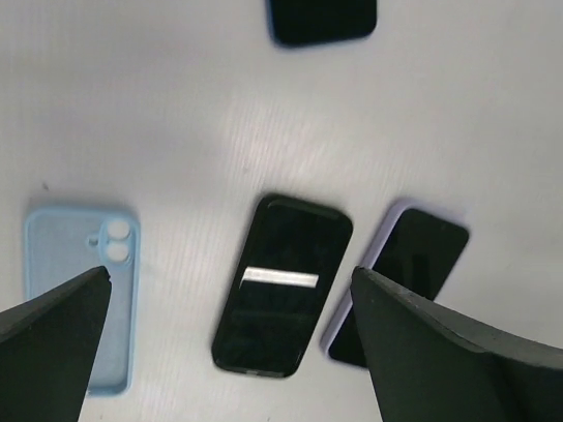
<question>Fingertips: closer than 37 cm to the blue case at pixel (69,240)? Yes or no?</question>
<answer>yes</answer>
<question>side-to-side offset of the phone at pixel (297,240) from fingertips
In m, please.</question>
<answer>0.05 m right</answer>
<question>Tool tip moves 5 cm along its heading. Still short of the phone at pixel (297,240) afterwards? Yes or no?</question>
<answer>yes</answer>
